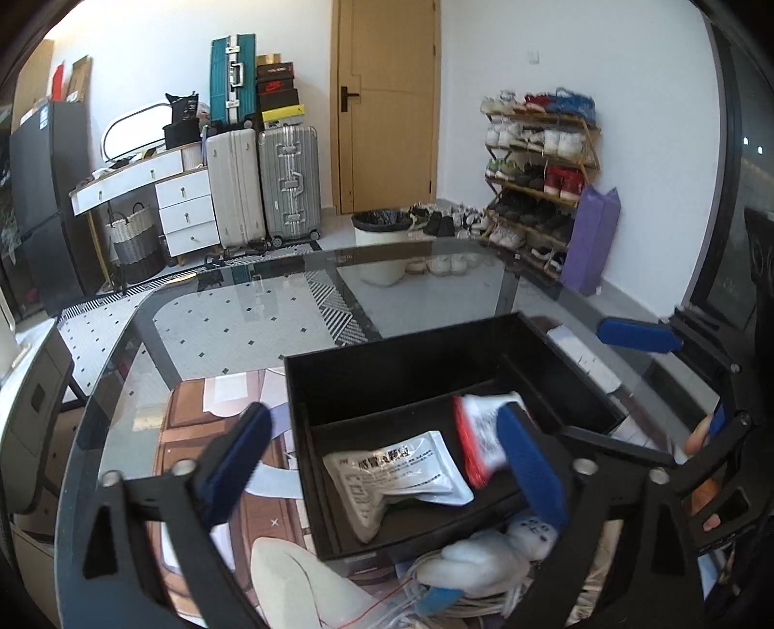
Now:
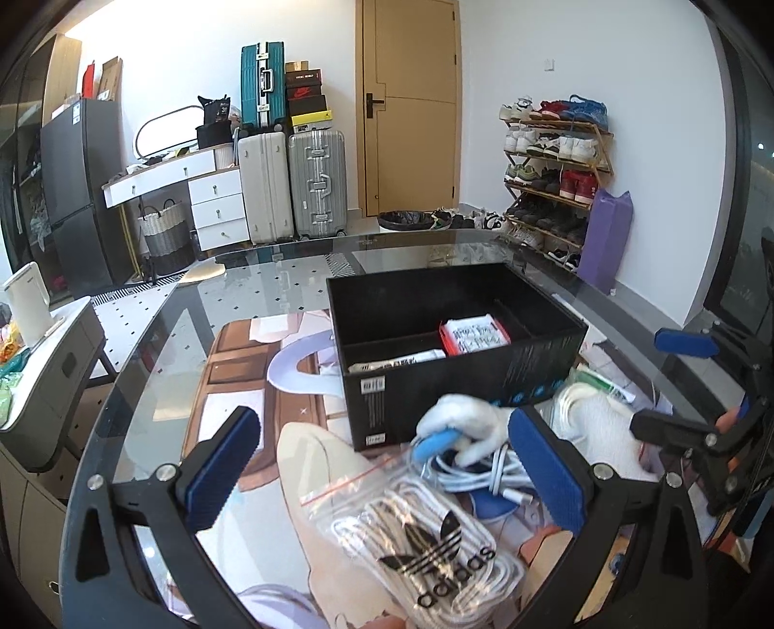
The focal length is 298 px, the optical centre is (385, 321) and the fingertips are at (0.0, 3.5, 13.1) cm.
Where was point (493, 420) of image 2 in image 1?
[514, 566]
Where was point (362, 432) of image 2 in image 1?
[348, 553]
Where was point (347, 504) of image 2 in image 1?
out of view
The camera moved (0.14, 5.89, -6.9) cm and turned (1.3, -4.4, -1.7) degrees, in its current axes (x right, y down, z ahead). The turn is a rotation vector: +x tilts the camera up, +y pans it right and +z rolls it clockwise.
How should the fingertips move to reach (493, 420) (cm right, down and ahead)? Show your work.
Same point in image 1: (514, 566)
Lens distortion: too large to triangulate
Estimated depth ≈ 14.9 cm
Right of the camera ≈ 5.9 cm
Down from the camera ≈ 5.4 cm
Offset = (right, down, depth) − fingertips = (5.9, 5.4, 14.9) − (0.0, 3.5, 13.1) = (5.9, 1.9, 1.8) cm
Would the fingertips close on that exact spot? no
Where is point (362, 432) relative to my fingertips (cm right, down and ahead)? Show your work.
Same point in image 1: (348, 553)
Lens distortion: too large to triangulate
Estimated depth ≈ 17.6 cm
Right of the camera ≈ -1.5 cm
Down from the camera ≈ 6.9 cm
Offset = (right, down, depth) − fingertips = (-1.5, 6.9, 17.6) − (0.0, 3.5, 13.1) = (-1.5, 3.4, 4.5) cm
Would the fingertips close on that exact spot? no
